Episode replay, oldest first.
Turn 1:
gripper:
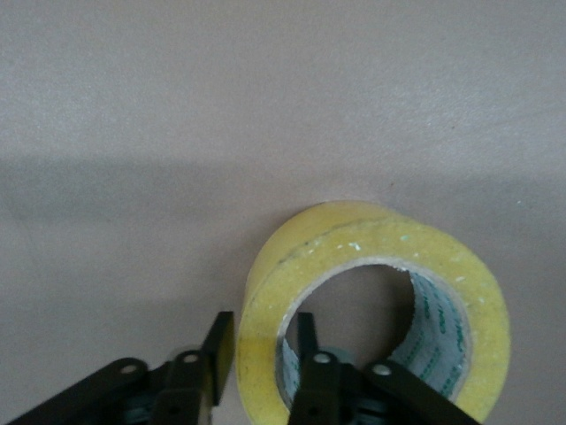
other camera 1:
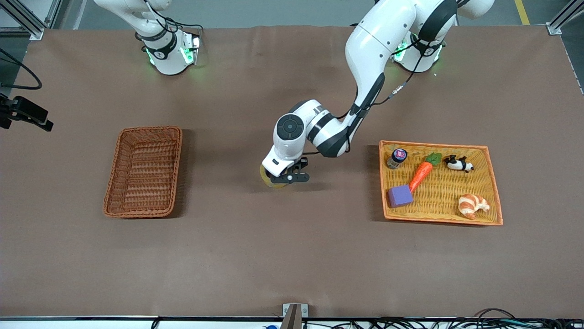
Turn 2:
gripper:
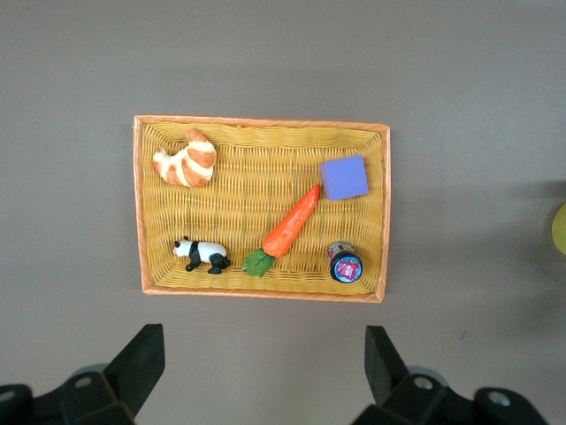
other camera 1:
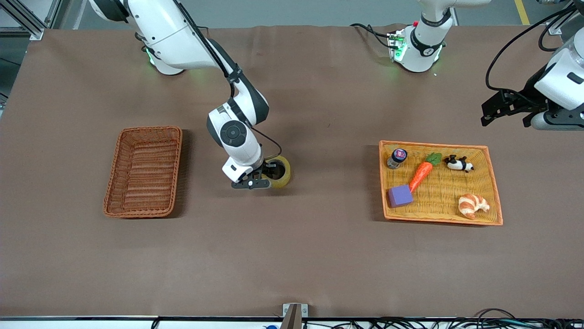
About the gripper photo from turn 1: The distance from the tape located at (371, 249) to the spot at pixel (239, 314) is 8.3 cm.
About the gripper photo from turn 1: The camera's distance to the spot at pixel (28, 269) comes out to 16.5 cm.
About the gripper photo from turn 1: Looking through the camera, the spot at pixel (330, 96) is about 15.9 cm away.
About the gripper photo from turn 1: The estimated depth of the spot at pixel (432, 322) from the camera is 16.2 cm.
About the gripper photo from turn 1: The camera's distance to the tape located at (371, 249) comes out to 12.6 cm.
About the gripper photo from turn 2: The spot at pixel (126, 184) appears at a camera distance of 59.3 cm.
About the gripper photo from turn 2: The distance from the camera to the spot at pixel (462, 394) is 64.4 cm.
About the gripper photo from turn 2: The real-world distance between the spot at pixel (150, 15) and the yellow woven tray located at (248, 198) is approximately 34.1 cm.
